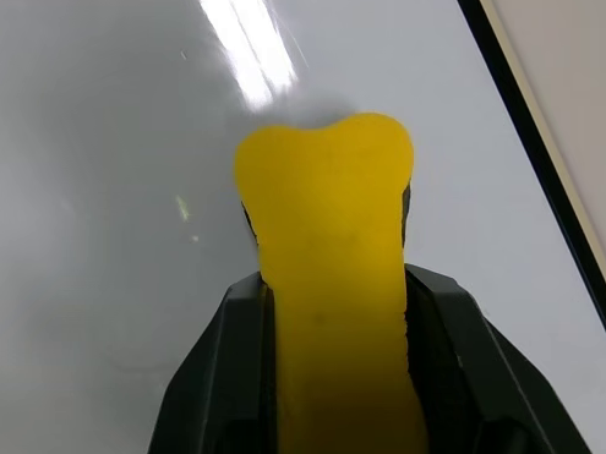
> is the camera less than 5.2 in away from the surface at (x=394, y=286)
Yes
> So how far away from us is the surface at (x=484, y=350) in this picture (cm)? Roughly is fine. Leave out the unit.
7
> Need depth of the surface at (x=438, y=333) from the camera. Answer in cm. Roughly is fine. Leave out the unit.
7
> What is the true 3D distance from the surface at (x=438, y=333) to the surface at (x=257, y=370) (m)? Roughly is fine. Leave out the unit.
0.03
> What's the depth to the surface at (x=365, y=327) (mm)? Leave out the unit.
81
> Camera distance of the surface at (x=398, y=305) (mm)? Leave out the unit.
82
